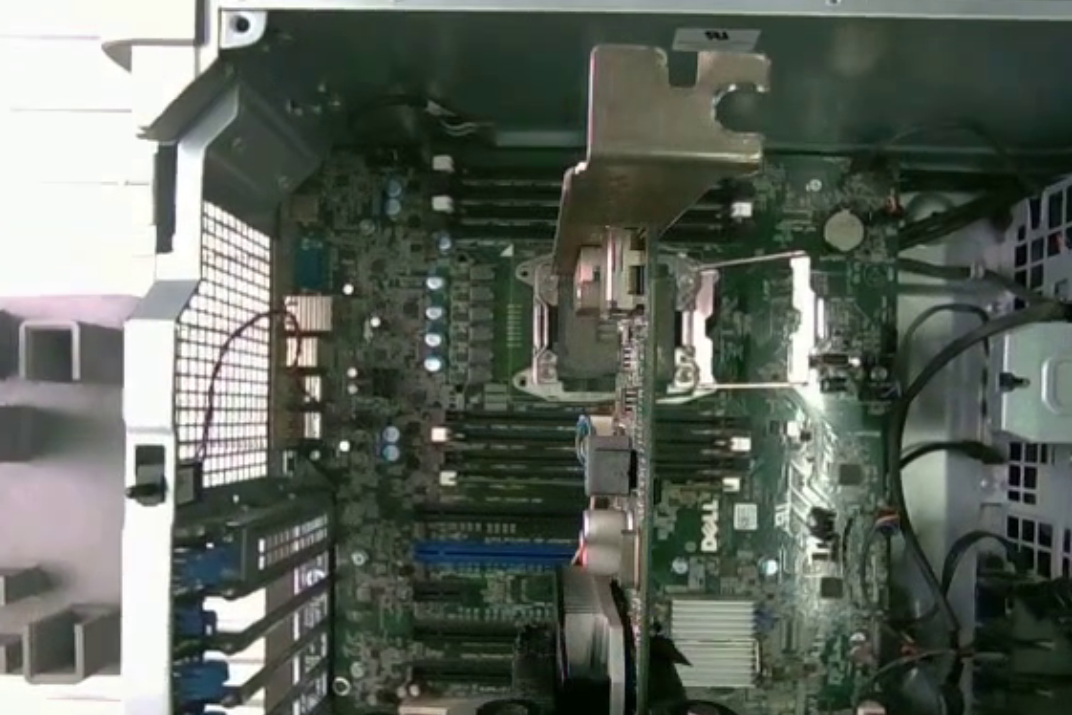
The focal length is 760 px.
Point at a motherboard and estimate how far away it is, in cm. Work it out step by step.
Position in the image: (465, 398)
Opposite edges: (285, 428), (879, 448)
Apparent size = √((879 - 285)² + (448 - 428)²) = 594 px
Physical size ≈ 29.8 cm
Depth = focal length · physical size / apparent size = 760 · 29.8 / 594 = 38.1 cm
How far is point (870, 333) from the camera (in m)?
0.380
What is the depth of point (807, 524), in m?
0.382
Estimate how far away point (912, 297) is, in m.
0.388
